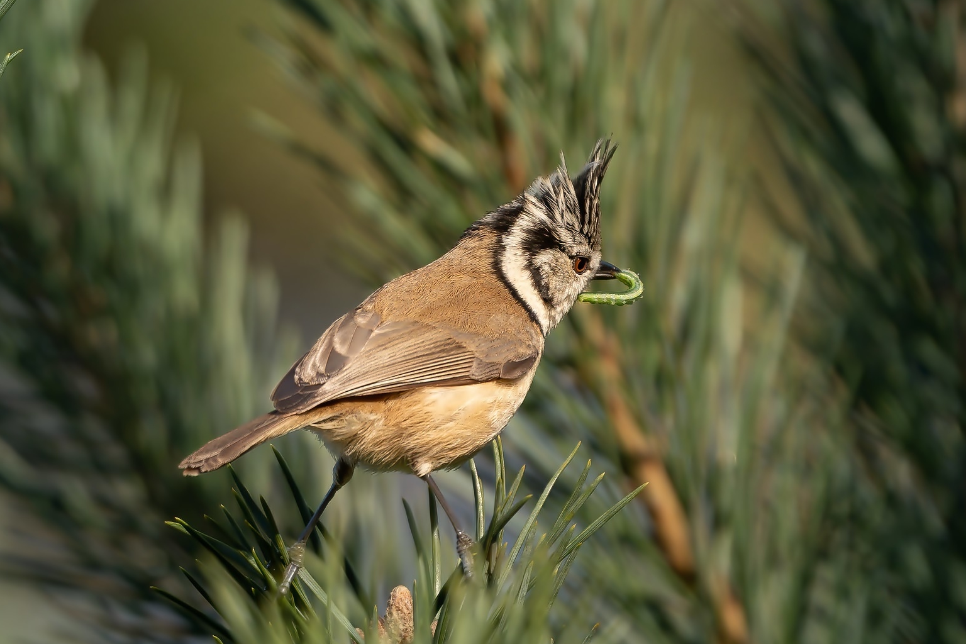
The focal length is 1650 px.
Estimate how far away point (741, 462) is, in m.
0.274
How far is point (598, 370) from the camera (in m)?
0.280
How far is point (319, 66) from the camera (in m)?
0.290
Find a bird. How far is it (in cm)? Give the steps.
Position in the image: (439, 346)
Edge pixels: (280, 586), (617, 146)
Size in pixels = sqrt((617 - 280)^2 + (586 - 146)^2) = 554 px
Physical size ≈ 12.4 cm
Distance from the camera = focal length * physical size / size in pixels = 1650 * 12.4 / 554 = 36.9 cm
